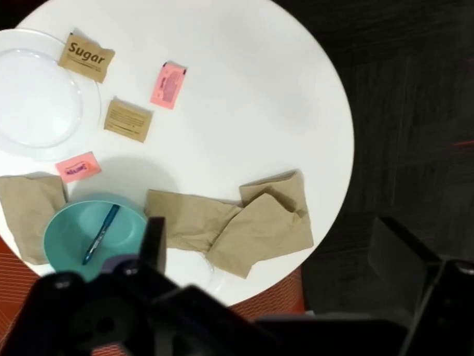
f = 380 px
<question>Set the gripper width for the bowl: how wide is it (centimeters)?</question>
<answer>roughly 16.5 cm</answer>
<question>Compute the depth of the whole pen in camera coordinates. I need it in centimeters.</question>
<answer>roughly 63.5 cm</answer>
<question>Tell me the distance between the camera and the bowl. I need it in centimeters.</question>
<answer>roughly 60.5 cm</answer>
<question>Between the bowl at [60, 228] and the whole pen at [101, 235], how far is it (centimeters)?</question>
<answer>roughly 6.6 cm</answer>
